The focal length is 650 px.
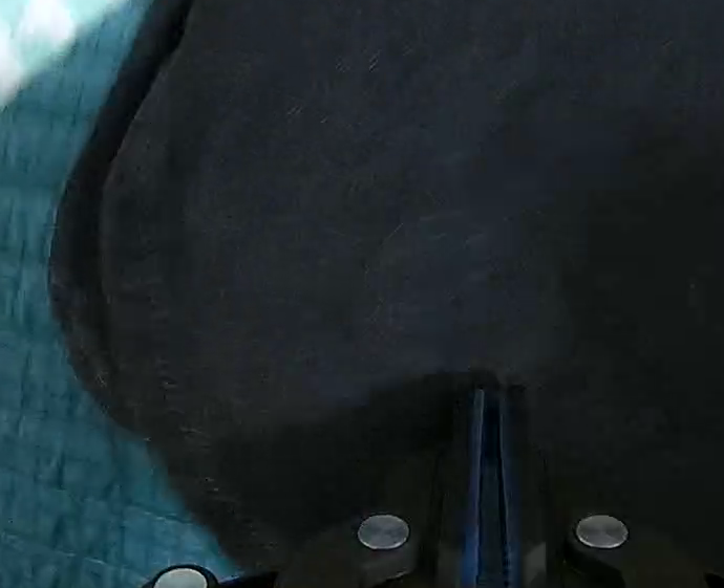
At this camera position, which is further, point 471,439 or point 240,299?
point 240,299

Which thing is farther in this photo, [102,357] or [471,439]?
[102,357]

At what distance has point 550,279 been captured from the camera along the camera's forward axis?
137 millimetres

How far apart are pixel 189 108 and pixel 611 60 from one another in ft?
0.341

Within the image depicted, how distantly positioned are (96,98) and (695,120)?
15.4 cm

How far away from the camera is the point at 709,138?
0.448 feet

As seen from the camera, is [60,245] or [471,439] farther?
[60,245]

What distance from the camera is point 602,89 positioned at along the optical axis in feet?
0.458

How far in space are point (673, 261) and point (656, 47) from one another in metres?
0.054

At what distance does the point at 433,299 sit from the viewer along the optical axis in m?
0.139

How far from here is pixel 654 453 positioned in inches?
5.15

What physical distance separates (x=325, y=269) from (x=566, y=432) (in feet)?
0.208

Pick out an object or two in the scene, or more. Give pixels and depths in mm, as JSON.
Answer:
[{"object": "dark navy garment", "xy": [572, 73], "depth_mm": 140}]

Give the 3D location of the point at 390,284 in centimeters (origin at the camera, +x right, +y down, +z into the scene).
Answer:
(0.6, -0.2, 14.0)

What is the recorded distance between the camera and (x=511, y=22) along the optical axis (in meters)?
0.142

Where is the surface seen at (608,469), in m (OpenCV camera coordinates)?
(0.053, 0.039, 0.131)

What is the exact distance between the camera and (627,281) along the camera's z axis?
0.444ft

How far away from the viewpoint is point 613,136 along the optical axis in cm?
13.9
